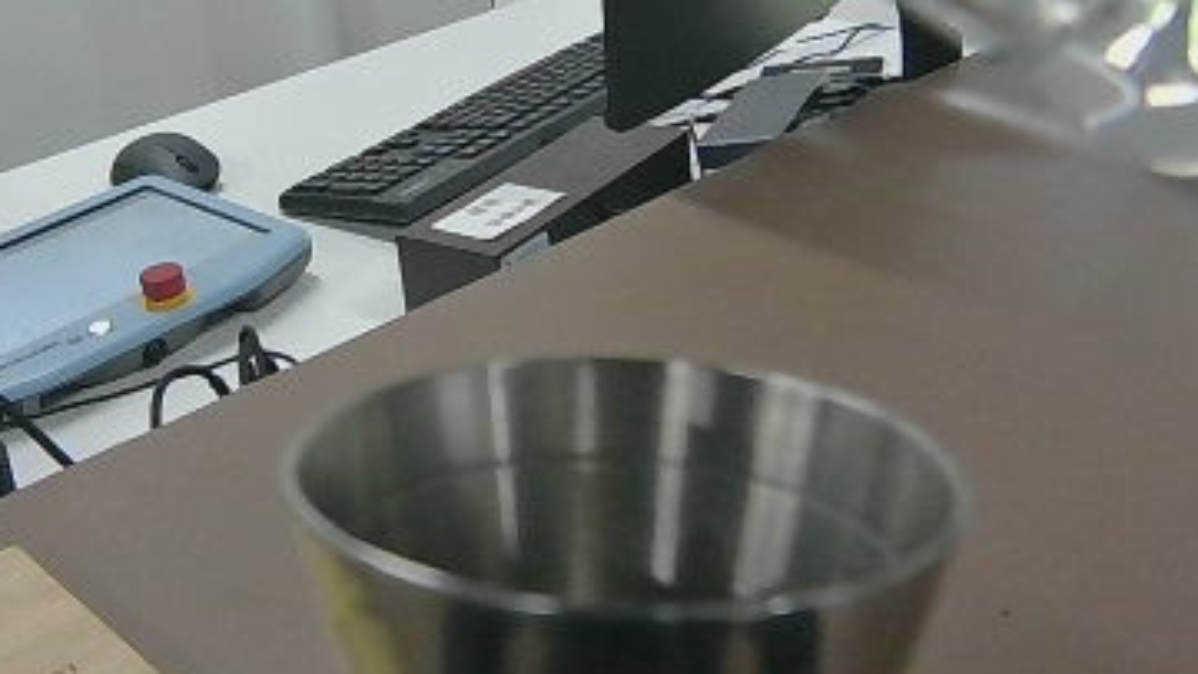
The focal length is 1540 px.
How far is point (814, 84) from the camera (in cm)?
118.1
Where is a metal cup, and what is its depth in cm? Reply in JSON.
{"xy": [678, 629], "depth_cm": 8.9}
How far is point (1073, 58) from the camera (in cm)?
12.7
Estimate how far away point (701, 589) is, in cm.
12.4
